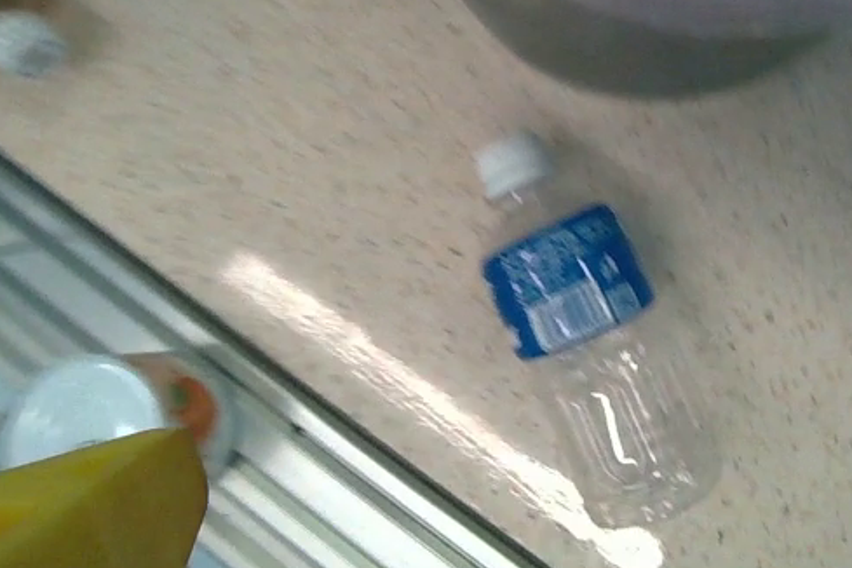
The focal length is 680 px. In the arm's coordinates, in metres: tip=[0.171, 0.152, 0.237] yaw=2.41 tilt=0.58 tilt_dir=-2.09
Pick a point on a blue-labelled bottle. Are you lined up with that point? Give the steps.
Blue-labelled bottle: pixel (581, 307)
Spot straight below the gripper: (607, 336)
Offset right in the picture ≈ -0.008 m
Offset up in the picture ≈ 0.016 m
Picture right, in the arm's axes = (cos(yaw), sin(yaw)) = (cos(2.41), sin(2.41)) = (-0.744, 0.668)
Picture up, in the arm's axes = (-sin(yaw), cos(yaw)) = (-0.668, -0.744)
Move = offset right × picture right + offset up × picture up = -0.008 × (-0.744, 0.668) + 0.016 × (-0.668, -0.744) = (-0.005, -0.017) m
New position = tip + move = (0.171, 0.152) + (-0.005, -0.017) = (0.166, 0.135) m
Length of the move = √((-0.005)² + (-0.017)²) = 0.018 m
Lined up (within 0.02 m)? 0.018 < 0.02, so yes
